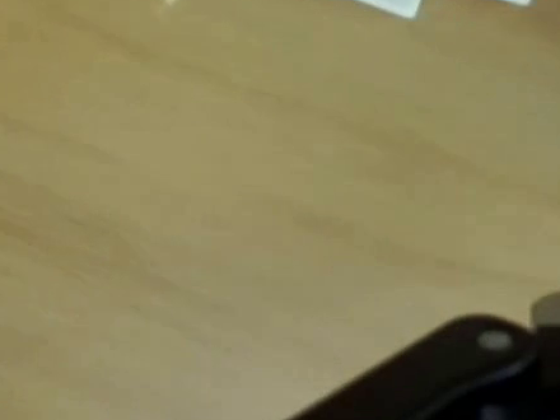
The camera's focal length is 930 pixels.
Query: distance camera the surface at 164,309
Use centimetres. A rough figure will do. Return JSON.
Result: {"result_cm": 21}
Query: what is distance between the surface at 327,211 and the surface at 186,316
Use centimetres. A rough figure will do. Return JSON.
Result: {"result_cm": 4}
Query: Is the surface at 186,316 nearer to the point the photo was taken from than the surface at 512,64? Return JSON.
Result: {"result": false}
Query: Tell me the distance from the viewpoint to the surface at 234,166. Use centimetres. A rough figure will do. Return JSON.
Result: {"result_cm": 20}
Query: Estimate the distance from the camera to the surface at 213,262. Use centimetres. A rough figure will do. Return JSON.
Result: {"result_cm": 20}
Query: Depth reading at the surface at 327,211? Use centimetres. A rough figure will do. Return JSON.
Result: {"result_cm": 20}
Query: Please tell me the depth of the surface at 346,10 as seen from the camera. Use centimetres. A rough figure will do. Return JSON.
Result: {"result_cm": 18}
